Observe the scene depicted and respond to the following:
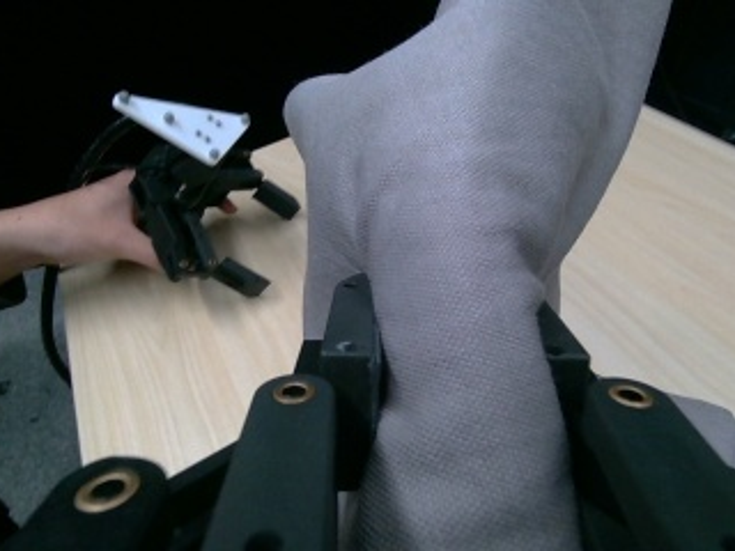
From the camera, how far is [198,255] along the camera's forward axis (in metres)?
0.374

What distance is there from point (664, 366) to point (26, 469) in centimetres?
140.9

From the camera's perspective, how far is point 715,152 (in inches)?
17.53

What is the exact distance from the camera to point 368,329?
0.082 metres

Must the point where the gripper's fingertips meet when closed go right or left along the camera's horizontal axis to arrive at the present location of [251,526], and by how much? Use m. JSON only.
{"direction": "left", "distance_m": 0.023}

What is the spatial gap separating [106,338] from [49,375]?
1.219m

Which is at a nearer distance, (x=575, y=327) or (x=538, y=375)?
(x=538, y=375)

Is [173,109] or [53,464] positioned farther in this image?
[53,464]

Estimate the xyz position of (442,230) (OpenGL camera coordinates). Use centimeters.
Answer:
(1.3, 0.7, -8.3)

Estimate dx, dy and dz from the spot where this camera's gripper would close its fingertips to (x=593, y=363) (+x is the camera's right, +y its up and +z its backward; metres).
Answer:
(0.137, -0.049, -0.210)

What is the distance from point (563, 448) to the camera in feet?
0.234

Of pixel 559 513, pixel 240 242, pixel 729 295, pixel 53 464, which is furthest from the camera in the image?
pixel 53 464

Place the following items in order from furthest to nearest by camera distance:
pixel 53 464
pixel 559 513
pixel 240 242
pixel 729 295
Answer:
1. pixel 53 464
2. pixel 240 242
3. pixel 729 295
4. pixel 559 513

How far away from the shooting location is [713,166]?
0.433 meters

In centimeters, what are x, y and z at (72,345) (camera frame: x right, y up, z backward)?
(-23.4, -5.6, -39.8)

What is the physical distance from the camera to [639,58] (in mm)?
112

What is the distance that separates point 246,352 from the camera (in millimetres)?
370

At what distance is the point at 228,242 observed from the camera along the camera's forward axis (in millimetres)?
459

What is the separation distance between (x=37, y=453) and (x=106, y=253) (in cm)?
114.1

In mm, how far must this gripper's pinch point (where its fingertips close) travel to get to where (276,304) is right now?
299

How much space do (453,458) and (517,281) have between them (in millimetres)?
30

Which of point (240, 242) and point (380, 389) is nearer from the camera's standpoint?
point (380, 389)

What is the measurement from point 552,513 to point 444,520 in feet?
0.048

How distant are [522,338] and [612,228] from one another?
37.3 centimetres

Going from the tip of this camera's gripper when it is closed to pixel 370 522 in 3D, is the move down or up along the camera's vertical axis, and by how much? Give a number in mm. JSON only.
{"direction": "down", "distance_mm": 27}

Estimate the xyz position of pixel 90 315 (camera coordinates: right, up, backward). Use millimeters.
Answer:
(-230, -33, -417)

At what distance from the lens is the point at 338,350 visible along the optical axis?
0.251 feet
